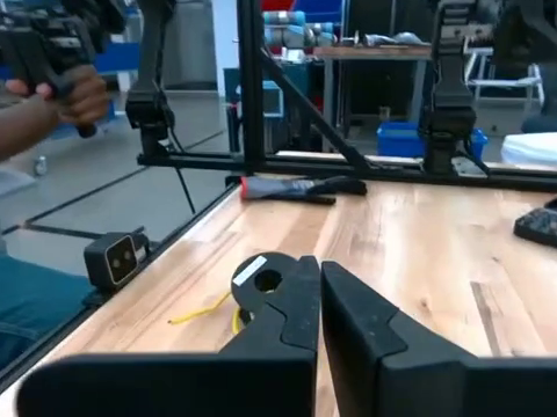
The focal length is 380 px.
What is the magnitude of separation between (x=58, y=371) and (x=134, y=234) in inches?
16.46

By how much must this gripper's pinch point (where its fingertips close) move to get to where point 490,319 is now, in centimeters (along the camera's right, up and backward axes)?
(18.6, -8.5, -23.7)

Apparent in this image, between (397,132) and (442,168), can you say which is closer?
(442,168)

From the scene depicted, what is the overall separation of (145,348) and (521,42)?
444mm

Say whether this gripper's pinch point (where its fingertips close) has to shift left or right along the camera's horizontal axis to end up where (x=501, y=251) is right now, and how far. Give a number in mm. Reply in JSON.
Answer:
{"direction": "right", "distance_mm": 266}

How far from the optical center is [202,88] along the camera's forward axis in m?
5.852

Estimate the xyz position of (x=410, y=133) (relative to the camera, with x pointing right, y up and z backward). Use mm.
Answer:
(726, 412, -2055)

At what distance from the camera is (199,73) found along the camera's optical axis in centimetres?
563.9

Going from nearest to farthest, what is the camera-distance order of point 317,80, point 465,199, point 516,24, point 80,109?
point 516,24
point 80,109
point 465,199
point 317,80

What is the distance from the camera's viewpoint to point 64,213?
253.5 cm

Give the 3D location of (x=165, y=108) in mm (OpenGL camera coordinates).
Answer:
(-250, 222, -836)

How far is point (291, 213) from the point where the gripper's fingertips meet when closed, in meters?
0.472

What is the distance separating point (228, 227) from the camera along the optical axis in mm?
542

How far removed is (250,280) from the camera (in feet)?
1.110

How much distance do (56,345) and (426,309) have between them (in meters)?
0.341

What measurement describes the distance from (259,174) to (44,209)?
8.014 ft

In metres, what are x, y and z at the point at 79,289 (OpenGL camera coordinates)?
(-0.346, -0.140, -0.655)

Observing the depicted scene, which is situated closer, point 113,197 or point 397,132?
point 397,132

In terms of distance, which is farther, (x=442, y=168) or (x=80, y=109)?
(x=442, y=168)

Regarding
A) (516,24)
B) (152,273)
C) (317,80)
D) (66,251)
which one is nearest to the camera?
(516,24)

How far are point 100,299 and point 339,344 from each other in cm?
36.4

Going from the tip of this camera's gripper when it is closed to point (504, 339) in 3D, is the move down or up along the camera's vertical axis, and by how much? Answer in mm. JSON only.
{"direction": "down", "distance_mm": 96}

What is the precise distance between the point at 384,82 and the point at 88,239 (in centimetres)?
270.9

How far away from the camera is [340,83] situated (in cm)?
263.4

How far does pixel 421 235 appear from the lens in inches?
19.86

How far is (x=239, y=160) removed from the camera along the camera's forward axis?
2.588 ft

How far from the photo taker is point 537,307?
358mm
